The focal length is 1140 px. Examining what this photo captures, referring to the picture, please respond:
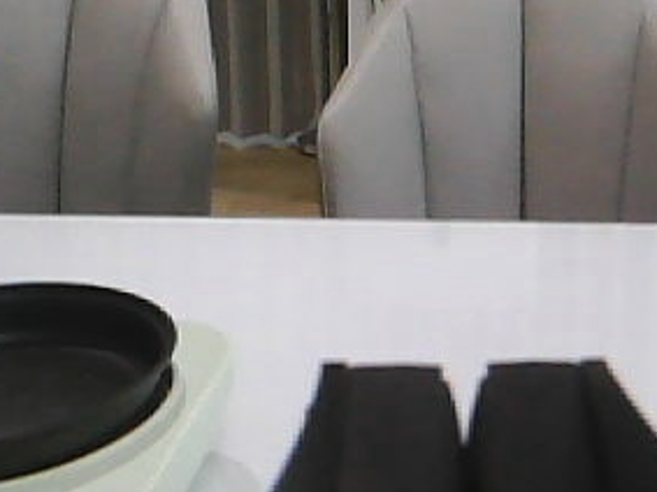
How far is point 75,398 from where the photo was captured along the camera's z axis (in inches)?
20.84

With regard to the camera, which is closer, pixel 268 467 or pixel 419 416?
pixel 419 416

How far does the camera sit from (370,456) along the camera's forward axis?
0.100 metres

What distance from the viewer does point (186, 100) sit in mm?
1410

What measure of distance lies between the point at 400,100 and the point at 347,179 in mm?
124

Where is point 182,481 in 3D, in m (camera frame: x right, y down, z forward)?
(-0.059, 0.097, 0.495)

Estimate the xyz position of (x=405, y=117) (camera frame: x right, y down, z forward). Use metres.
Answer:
(0.090, -0.151, 1.337)

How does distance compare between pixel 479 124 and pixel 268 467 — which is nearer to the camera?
pixel 268 467

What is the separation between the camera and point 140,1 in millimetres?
1512

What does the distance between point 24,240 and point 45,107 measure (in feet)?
2.258

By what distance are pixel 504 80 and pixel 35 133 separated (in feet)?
2.079

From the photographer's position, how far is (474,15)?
1370 millimetres

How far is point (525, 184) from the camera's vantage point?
137.2 cm

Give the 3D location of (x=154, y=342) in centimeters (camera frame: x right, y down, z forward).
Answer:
(-7.9, 4.3, 54.3)

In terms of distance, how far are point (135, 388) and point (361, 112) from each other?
2.769 feet

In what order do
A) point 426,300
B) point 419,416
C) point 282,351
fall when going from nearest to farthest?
point 419,416 → point 282,351 → point 426,300

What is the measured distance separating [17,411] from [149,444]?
0.071 m

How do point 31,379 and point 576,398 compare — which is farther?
point 31,379

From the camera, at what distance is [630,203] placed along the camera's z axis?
1307mm

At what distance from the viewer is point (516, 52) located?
1376mm

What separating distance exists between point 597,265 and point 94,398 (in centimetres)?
42.6

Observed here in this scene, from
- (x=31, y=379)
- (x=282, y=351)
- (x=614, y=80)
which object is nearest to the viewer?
(x=31, y=379)

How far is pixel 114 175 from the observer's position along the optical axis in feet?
5.006
